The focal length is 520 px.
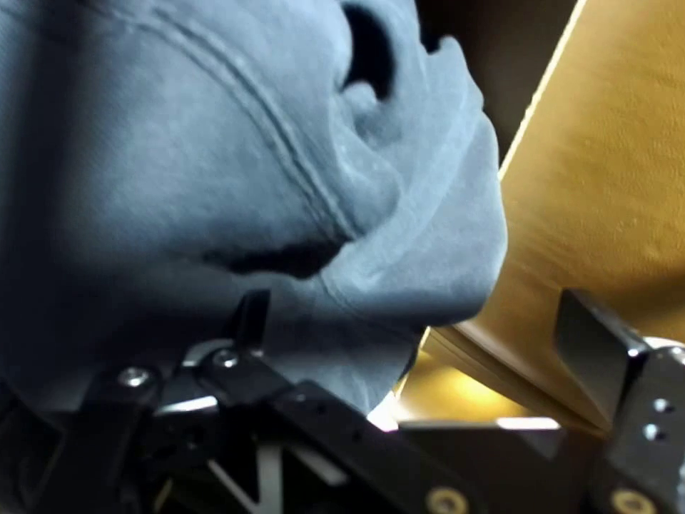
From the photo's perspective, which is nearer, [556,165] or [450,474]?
[450,474]

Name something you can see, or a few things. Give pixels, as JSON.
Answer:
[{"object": "hoodie", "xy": [168, 163]}]

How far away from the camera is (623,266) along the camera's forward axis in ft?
1.092

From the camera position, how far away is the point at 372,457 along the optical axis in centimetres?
7.8

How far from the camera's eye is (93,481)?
78 mm

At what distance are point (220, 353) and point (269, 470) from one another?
29mm

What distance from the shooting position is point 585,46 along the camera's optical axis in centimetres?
29.7

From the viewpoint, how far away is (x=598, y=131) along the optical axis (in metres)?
0.311

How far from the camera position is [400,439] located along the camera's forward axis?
0.081 m

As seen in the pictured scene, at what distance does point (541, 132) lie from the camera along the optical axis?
331 mm

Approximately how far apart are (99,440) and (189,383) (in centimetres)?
2.6

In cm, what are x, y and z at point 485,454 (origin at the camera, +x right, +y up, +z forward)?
(2.4, -3.3, 9.0)

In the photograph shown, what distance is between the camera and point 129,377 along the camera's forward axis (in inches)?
4.11

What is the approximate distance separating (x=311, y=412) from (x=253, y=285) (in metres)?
0.057

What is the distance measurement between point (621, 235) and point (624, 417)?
0.267 metres

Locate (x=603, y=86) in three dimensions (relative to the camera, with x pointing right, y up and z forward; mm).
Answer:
(145, 95, 299)
